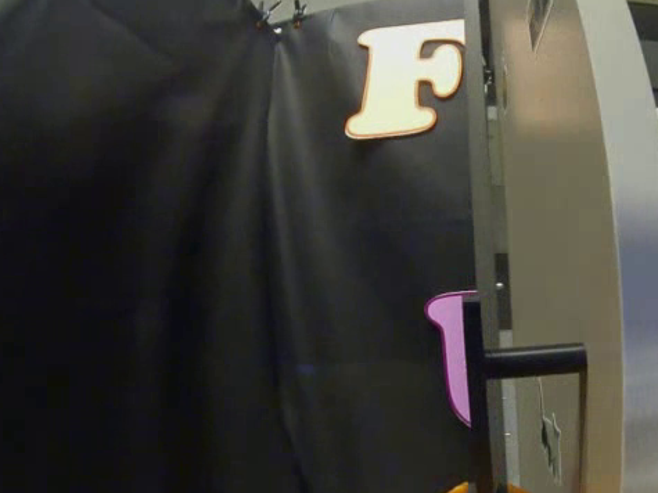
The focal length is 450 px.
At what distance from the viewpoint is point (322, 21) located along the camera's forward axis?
35.48 inches

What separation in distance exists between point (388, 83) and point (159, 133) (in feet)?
1.470

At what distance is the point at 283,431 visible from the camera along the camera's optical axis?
78.3 cm

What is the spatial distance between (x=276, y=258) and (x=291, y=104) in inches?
13.93

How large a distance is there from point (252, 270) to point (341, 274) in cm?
16.1

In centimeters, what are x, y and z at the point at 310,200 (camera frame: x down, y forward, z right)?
(-9.7, 83.0, -3.7)

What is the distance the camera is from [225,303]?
697 mm

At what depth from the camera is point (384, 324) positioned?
763mm

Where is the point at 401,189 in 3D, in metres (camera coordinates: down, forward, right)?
(-0.116, 0.773, 0.123)

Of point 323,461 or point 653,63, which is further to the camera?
point 323,461

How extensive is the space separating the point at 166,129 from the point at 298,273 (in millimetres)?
386

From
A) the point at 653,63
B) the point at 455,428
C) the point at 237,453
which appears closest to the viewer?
the point at 653,63

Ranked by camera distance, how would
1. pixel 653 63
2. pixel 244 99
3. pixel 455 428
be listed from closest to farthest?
pixel 653 63, pixel 455 428, pixel 244 99

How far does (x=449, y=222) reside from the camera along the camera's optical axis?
739 millimetres

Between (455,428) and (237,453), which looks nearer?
(237,453)

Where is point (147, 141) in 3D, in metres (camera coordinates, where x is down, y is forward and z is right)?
(-0.154, 0.537, -0.249)

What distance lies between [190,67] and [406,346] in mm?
638

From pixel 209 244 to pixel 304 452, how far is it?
477 mm

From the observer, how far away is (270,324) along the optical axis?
823 millimetres

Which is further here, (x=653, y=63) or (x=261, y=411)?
(x=261, y=411)

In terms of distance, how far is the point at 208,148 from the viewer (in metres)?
0.684

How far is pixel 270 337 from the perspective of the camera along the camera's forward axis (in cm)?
81.7

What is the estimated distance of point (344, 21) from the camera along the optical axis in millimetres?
879
